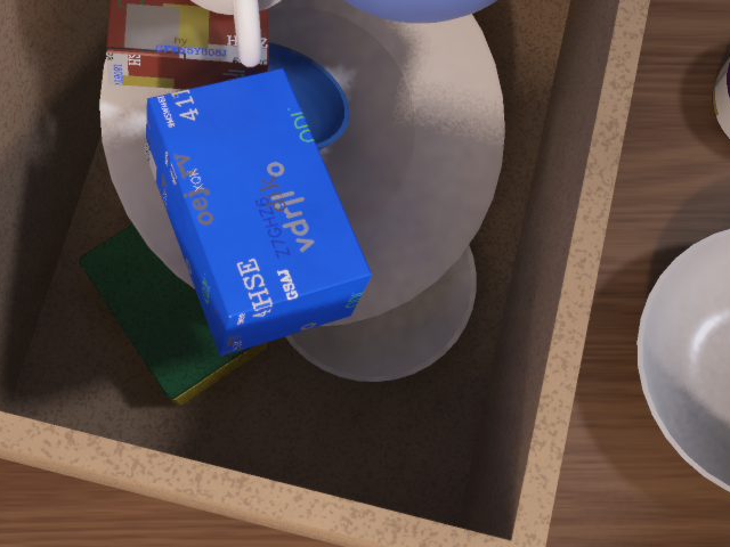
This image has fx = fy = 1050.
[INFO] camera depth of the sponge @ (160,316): 0.604 m
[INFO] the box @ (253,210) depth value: 0.467 m
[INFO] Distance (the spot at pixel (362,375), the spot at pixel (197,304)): 0.104 m
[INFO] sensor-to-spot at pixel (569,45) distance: 0.634 m
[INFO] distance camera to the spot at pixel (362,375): 0.601 m
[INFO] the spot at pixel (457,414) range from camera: 0.625 m
